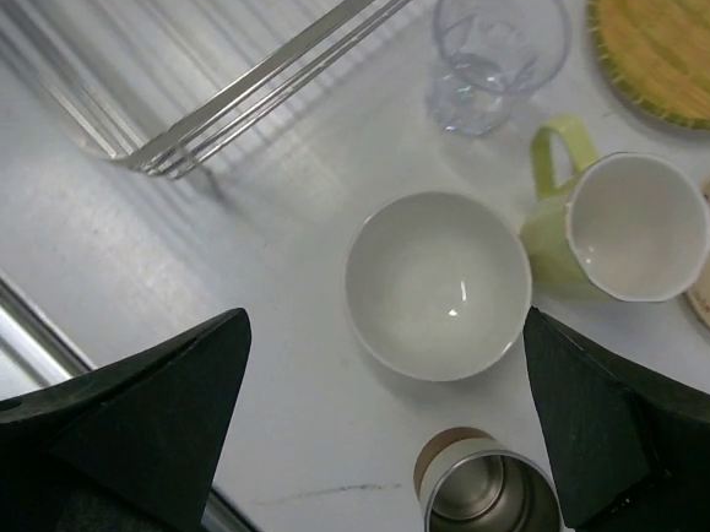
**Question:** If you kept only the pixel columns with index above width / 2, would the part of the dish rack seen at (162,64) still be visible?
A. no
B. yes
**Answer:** A. no

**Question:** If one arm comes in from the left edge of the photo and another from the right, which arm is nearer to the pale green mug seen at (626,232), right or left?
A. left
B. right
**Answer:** B. right

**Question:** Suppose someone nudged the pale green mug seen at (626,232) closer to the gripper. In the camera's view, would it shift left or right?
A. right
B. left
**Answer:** B. left

